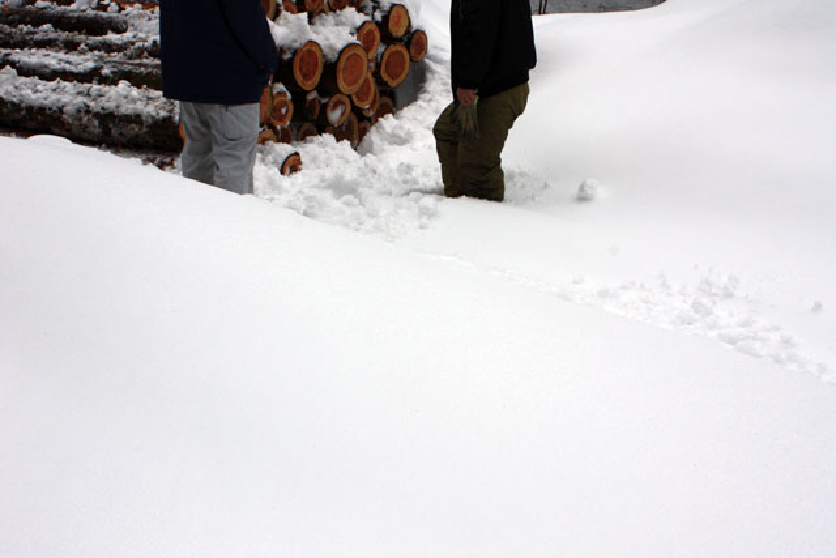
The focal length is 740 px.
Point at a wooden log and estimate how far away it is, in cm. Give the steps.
Location: (346, 71)
Endpoints: (329, 92), (363, 49)
Apparent span = √((363 - 329)² + (92 - 49)²) = 55 px
True span ≈ 31.8 cm
Depth = focal length · true span / apparent span = 740 · 31.8 / 55 = 427.9 cm
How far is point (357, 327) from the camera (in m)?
1.825
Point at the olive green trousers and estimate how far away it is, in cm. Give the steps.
Location: (480, 150)
Endpoints: (453, 196), (519, 85)
Apparent span = √((519 - 453)² + (196 - 85)²) = 129 px
True span ≈ 62.2 cm
Depth = focal length · true span / apparent span = 740 · 62.2 / 129 = 356.8 cm
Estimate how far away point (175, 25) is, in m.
2.962
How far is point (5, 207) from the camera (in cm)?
196.7
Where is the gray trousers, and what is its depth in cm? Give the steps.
Location: (220, 144)
Endpoints: (209, 105), (233, 191)
Apparent span = √((233 - 209)² + (191 - 105)²) = 89 px
True span ≈ 38.1 cm
Depth = focal length · true span / apparent span = 740 · 38.1 / 89 = 316.8 cm
